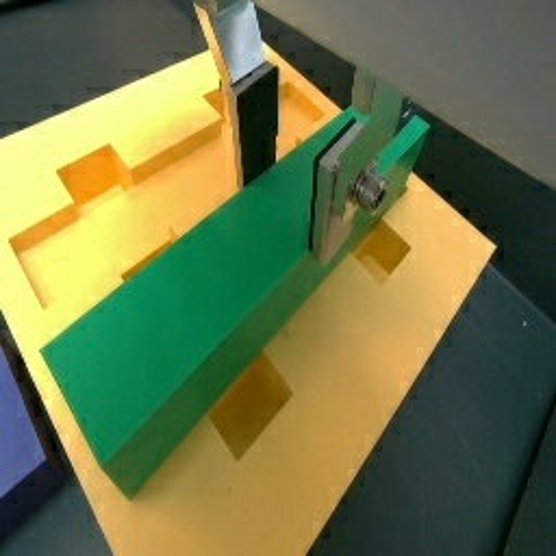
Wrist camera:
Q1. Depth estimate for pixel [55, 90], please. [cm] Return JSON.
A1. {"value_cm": 30.4}

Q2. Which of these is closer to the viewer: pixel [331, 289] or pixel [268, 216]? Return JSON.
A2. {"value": "pixel [268, 216]"}

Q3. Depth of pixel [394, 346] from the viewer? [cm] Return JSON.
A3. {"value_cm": 16.7}

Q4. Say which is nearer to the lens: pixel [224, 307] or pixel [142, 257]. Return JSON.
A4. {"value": "pixel [224, 307]"}

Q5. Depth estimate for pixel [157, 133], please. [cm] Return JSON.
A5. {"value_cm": 21.6}

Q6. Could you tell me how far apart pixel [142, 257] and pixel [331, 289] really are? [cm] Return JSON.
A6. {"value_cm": 10.2}

